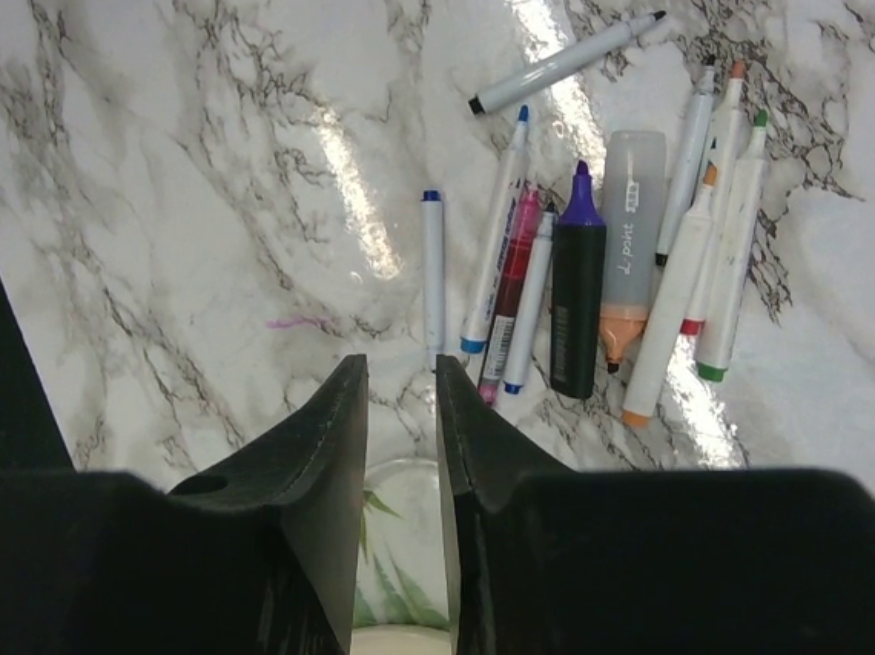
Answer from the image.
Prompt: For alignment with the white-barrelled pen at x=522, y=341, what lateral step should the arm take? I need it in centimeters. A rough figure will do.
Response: Right by 5cm

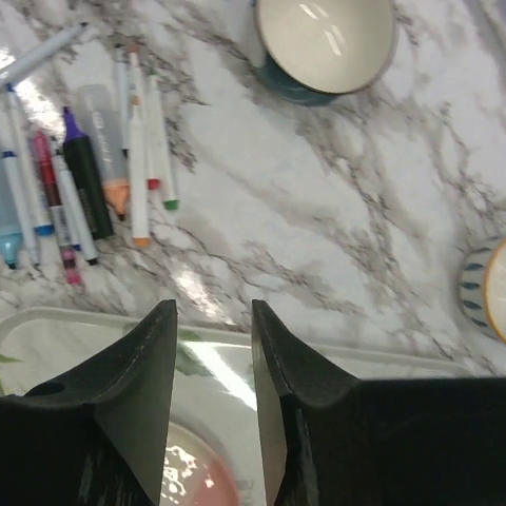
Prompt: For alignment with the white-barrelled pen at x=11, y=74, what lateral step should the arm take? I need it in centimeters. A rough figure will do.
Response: Left by 15cm

